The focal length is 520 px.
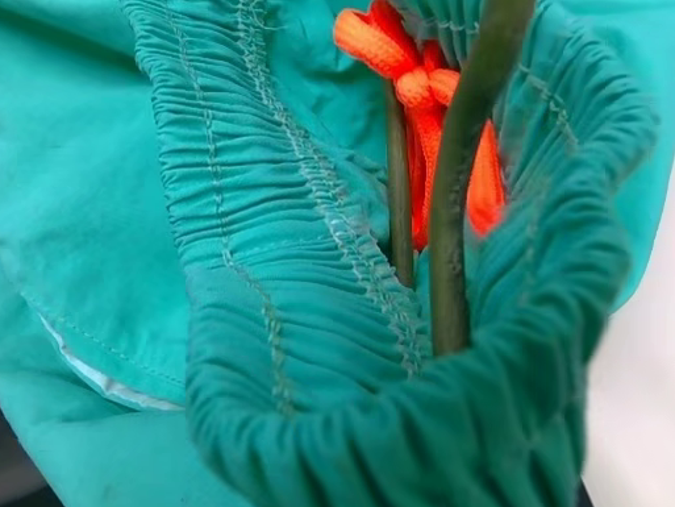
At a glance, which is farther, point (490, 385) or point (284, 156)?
point (284, 156)

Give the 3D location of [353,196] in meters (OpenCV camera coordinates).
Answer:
(0.003, -0.011, 0.100)

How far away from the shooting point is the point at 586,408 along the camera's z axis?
68mm

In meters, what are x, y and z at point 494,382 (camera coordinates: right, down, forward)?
(0.020, 0.016, 0.065)

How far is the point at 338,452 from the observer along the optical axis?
6.2 centimetres

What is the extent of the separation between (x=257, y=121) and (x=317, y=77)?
2.1cm

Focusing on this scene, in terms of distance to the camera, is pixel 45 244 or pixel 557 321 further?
pixel 45 244

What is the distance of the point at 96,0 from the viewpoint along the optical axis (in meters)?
0.115

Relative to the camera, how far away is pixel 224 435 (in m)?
0.071

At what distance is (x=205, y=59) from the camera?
0.108 meters

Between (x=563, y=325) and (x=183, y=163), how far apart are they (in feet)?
0.228

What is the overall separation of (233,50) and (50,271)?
6.0 cm

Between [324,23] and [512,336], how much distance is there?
84mm

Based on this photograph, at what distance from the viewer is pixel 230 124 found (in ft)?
0.333

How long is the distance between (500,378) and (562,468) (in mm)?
13

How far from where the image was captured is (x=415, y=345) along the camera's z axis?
79mm

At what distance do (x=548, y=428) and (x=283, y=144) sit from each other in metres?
0.069

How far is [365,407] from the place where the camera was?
0.063 meters

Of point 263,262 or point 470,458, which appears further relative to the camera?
point 263,262

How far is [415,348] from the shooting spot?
0.078 m

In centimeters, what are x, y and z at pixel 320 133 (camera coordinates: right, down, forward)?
(-0.4, -2.6, 11.5)
